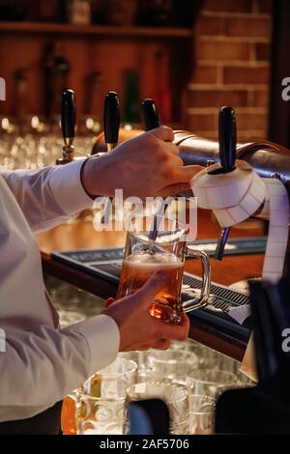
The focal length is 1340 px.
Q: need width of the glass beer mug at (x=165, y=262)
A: 0.14 m
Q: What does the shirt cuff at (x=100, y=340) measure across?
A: 0.07 m
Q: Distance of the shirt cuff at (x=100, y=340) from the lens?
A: 1.89 m
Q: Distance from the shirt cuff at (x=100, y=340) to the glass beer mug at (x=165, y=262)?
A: 0.17 m
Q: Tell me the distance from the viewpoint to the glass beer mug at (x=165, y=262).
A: 1.98 m
